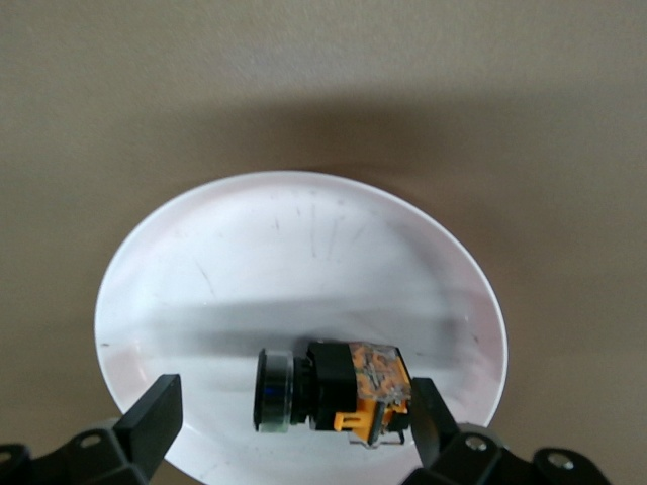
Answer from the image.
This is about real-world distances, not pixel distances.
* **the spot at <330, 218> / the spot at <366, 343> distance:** 2.6 in
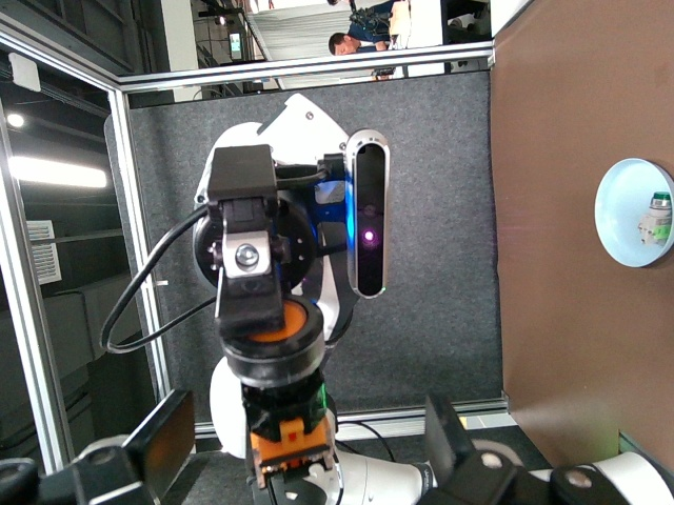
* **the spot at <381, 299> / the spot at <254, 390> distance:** 50.0 in
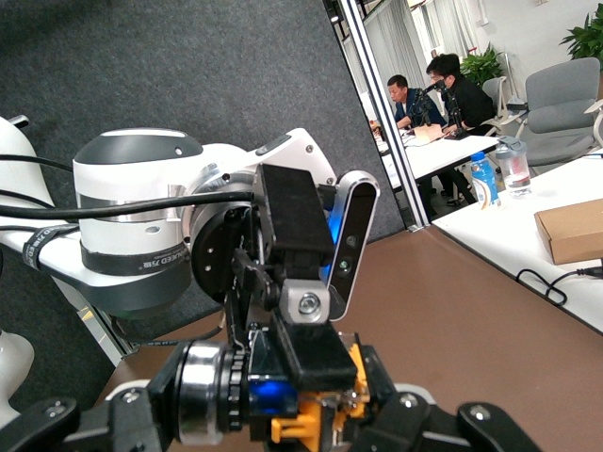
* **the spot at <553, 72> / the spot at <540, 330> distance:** 106.2 in
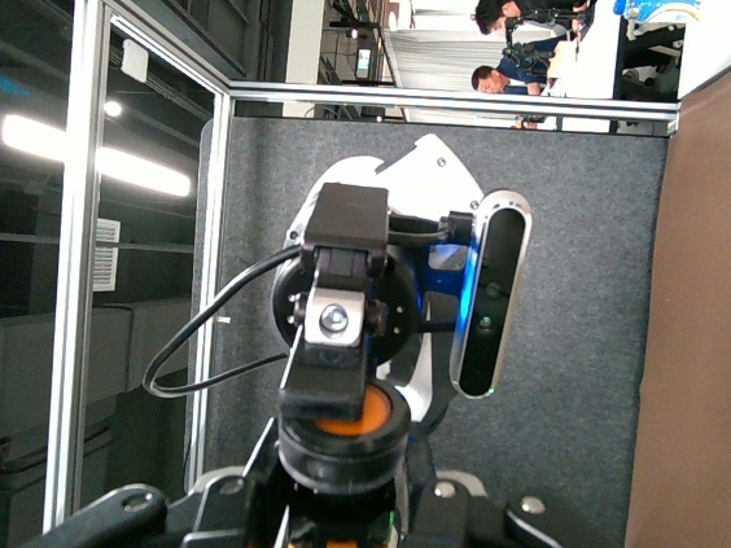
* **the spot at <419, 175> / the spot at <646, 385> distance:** 49.3 in
